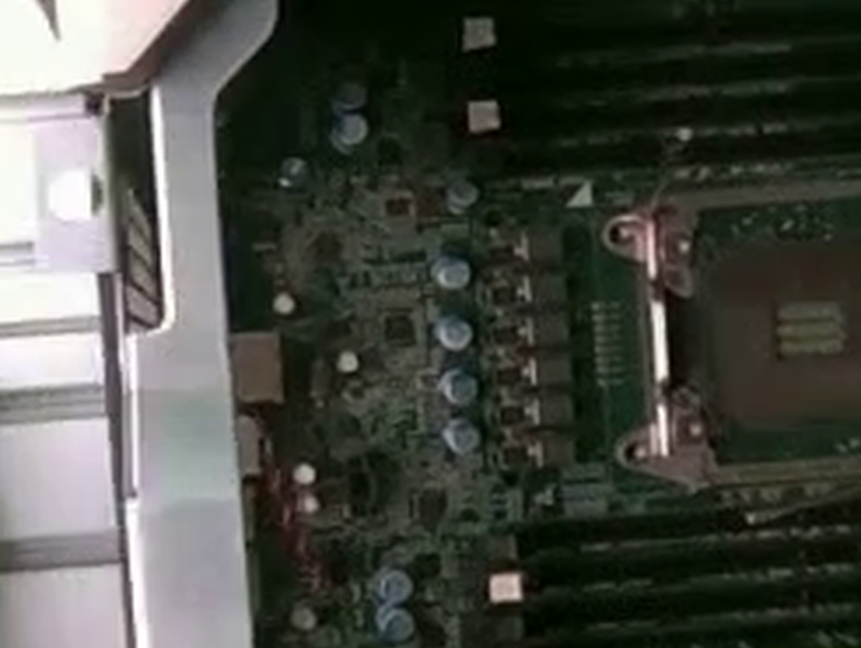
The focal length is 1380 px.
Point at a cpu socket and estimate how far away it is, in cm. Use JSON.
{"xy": [799, 306], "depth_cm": 35.4}
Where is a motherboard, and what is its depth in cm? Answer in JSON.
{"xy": [799, 411], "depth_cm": 35.4}
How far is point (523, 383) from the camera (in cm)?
35.2
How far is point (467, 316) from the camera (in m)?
0.353
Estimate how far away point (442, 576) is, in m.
0.355
